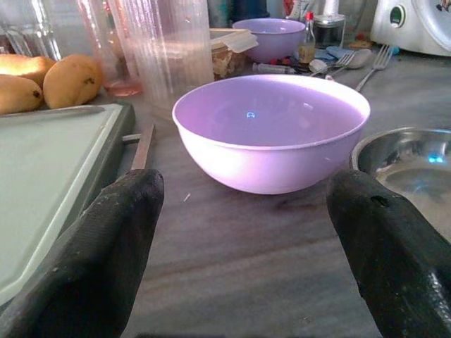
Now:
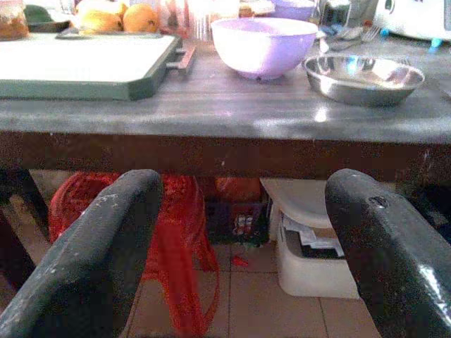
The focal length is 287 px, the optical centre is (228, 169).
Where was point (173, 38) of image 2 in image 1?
[118, 112]
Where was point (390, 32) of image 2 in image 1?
[401, 49]
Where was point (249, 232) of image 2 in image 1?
hidden
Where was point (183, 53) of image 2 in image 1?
[136, 140]
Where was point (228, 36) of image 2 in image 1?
[210, 148]
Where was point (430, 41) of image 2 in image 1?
out of view
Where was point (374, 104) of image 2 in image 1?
out of view
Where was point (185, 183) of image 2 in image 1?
hidden
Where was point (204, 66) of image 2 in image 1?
[172, 165]
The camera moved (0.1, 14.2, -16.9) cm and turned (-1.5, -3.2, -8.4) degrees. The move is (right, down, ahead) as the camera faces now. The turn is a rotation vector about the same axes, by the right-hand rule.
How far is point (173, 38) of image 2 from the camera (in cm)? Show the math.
Match in image 1: (118, 112)
Lens distortion: small
Without the rotation = (118, 112) rotated by (1.5, 3.2, 8.4) degrees = (145, 91)
Shift in y = 91 - 38 = 53 px
Pixels from centre = 91 - 169 = -78 px
Depth = (focal length * move down - pixels from centre * move ahead) / shift = (287 * 14.2 - (-78) * (-16.9)) / 53 = (4075.4 - 1318.2) / 53 = 2757.2 / 53 = 52.0 cm
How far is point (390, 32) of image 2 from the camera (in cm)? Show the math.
Match in image 1: (401, 49)
Lens distortion: small
Without the rotation = (401, 49) rotated by (1.5, 3.2, 8.4) degrees = (443, 65)
Shift in x = 443 - 390 = 53 px
Pixels from centre = 443 - 228 = 215 px
Depth = (focal length * move right - pixels from centre * move ahead) / shift = (287 * 0.1 - 215 * (-16.9)) / 53 = (28.7 - (-3633.5)) / 53 = 3662.2 / 53 = 69.1 cm
